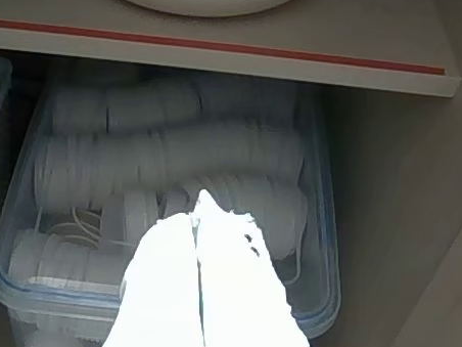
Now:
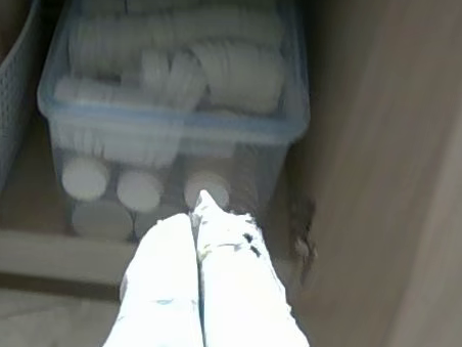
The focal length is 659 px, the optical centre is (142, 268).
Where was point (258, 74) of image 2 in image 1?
[271, 214]
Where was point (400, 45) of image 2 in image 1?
out of view
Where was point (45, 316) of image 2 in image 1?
out of view
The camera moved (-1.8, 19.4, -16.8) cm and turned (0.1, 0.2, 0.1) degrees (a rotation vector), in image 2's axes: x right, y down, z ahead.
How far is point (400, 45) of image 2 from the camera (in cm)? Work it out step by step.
Match in image 1: out of view, so can't triangulate
Estimated depth ~ 52.8 cm
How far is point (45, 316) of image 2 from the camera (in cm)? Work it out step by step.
Match in image 1: out of view, so can't triangulate
Estimated depth ~ 90.6 cm
